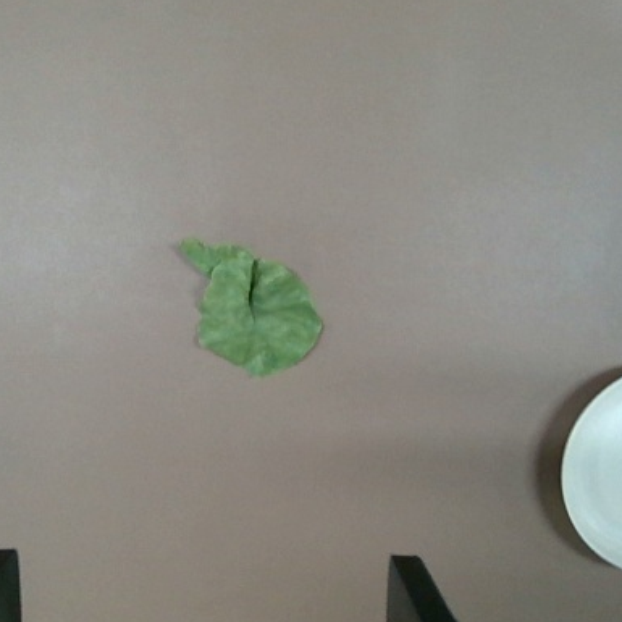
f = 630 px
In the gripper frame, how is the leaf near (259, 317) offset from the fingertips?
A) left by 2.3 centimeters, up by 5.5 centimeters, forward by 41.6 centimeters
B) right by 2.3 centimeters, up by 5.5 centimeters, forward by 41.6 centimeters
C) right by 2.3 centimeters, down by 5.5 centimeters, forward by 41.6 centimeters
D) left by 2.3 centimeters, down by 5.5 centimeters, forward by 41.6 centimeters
B
